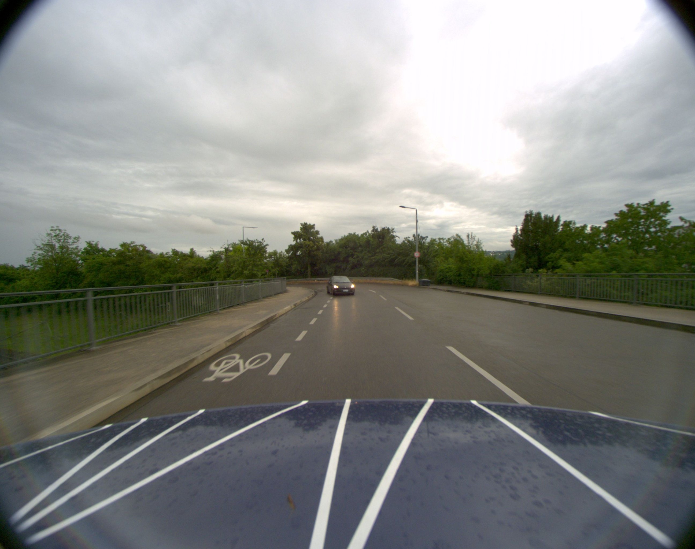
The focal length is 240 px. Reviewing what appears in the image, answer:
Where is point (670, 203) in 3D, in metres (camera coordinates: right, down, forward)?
(18.56, -4.24, 14.07)

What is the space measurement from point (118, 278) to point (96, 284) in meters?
8.83

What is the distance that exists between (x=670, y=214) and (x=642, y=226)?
1171 millimetres

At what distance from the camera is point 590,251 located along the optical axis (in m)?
16.8

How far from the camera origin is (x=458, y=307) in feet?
37.4

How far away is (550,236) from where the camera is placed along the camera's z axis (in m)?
19.7

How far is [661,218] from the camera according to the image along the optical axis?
15.5m

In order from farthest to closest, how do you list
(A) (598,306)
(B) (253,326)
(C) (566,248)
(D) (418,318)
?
(C) (566,248), (A) (598,306), (D) (418,318), (B) (253,326)

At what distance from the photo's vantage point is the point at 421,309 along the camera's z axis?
36.5 feet

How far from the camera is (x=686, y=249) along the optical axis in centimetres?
1405

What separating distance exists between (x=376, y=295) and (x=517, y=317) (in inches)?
385

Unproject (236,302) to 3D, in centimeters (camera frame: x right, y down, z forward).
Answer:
(-507, 113, 1098)

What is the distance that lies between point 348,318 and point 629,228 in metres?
18.8

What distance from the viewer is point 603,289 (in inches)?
443

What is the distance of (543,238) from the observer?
65.7ft

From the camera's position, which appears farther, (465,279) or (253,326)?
(465,279)

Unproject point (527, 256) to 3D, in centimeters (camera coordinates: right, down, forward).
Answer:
(1513, -179, 2072)

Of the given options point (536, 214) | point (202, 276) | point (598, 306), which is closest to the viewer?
point (598, 306)

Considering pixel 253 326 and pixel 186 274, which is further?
pixel 186 274

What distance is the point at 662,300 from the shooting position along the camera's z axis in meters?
10.2

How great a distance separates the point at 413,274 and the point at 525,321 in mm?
22038

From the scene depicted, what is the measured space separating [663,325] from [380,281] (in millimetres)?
26002
